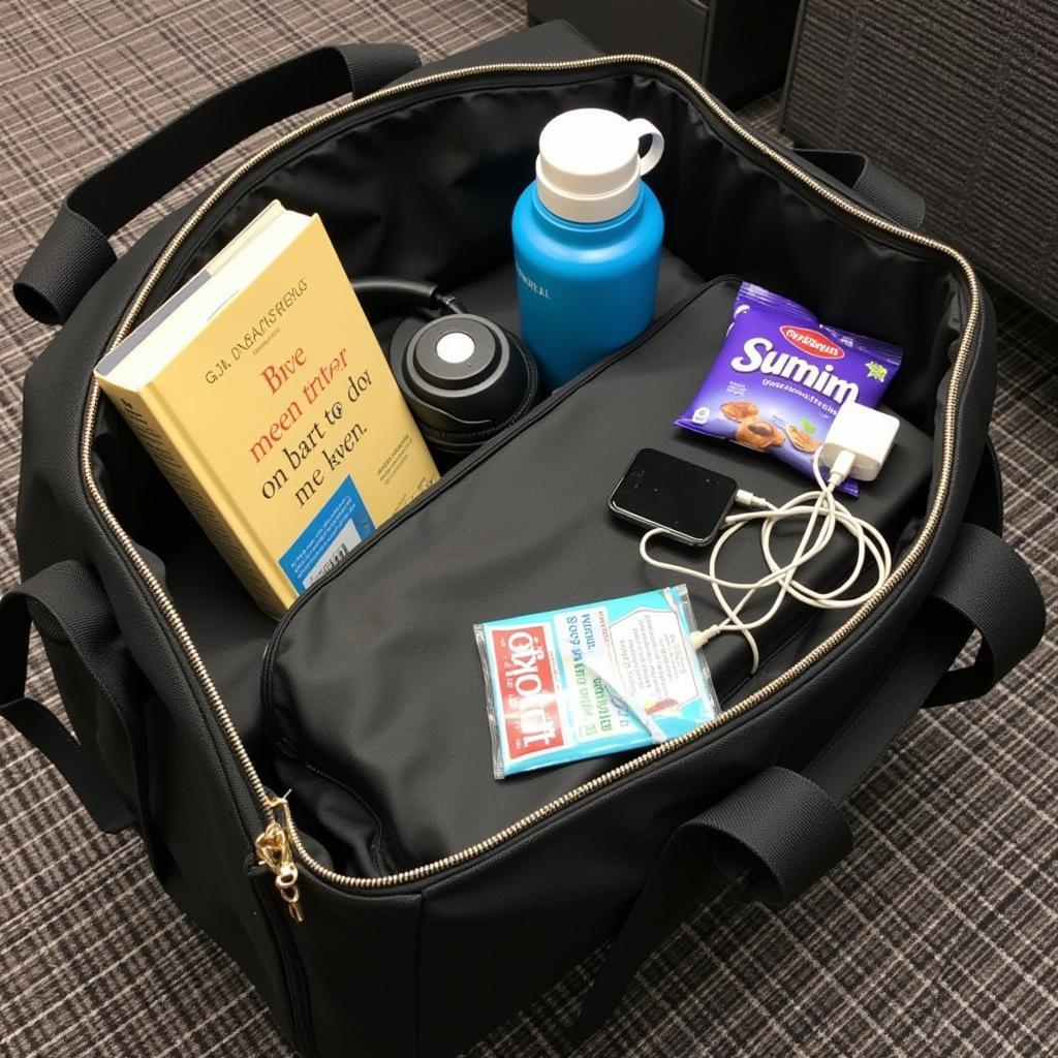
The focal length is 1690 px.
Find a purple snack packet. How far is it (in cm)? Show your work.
Pixel: (786, 380)
Opposite edges: (676, 421), (898, 354)
Size in pixels = √((898 - 676)² + (421 - 354)²) = 232 px
Actual size ≈ 14.3 cm
Depth = focal length · actual size / size in pixels = 1690 · 14.3 / 232 = 104.2 cm
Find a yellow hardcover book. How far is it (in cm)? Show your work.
Pixel: (273, 408)
Opposite edges: (228, 244), (317, 577)
Size in pixels = √((317 - 228)² + (577 - 244)²) = 345 px
Actual size ≈ 20.4 cm
Depth = focal length · actual size / size in pixels = 1690 · 20.4 / 345 = 99.9 cm
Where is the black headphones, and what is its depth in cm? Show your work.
Pixel: (452, 365)
Opposite edges: (378, 276), (504, 429)
Size in pixels = √((504 - 378)² + (429 - 276)²) = 198 px
Actual size ≈ 12.6 cm
Depth = focal length · actual size / size in pixels = 1690 · 12.6 / 198 = 107.5 cm
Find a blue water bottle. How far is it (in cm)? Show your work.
Pixel: (587, 241)
Opposite edges: (568, 379), (604, 111)
Size in pixels = √((604 - 568)² + (379 - 111)²) = 270 px
Actual size ≈ 16.6 cm
Depth = focal length · actual size / size in pixels = 1690 · 16.6 / 270 = 103.9 cm
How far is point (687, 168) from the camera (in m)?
1.122
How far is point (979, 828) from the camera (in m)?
1.185
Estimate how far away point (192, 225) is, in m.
1.022
